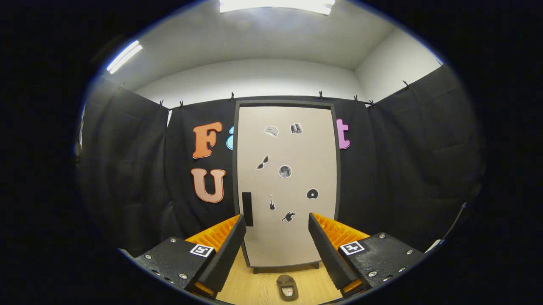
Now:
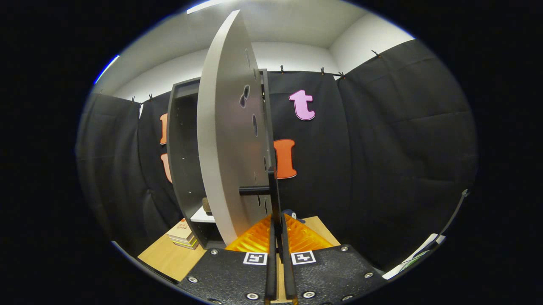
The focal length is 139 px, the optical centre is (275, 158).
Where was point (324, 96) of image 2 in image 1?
[357, 126]
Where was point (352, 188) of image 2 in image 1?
[374, 209]
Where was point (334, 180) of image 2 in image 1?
[361, 202]
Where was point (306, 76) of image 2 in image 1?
[342, 104]
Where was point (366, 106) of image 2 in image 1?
[392, 137]
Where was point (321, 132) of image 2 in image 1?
[355, 159]
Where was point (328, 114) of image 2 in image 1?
[361, 143]
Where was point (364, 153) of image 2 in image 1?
[387, 179]
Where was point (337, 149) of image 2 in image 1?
[366, 175]
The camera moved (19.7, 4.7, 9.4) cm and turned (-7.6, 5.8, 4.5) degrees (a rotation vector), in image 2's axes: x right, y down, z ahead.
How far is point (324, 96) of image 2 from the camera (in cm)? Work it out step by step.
Match in image 1: (357, 126)
Lens distortion: too large to triangulate
Estimated depth ~ 92.1 cm
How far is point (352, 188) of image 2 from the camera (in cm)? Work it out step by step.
Match in image 1: (374, 209)
Lens distortion: too large to triangulate
Estimated depth ~ 97.9 cm
